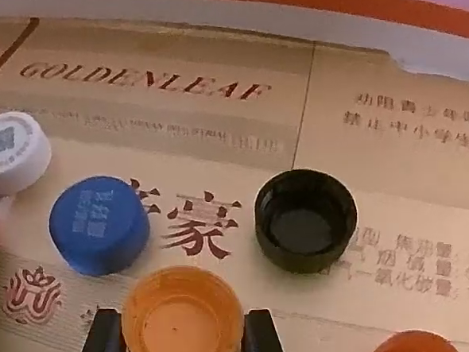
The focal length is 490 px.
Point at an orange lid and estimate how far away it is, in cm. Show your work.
Pixel: (180, 318)
Edge pixels: (122, 323), (242, 323)
Apparent span = 242 - 122 = 120 px
True span: about 2.9 cm
Depth = focal length * true span / apparent span = 490 * 2.9 / 120 = 11.8 cm
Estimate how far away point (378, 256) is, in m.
0.14
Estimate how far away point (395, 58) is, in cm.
20.2
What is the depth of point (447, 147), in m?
0.17
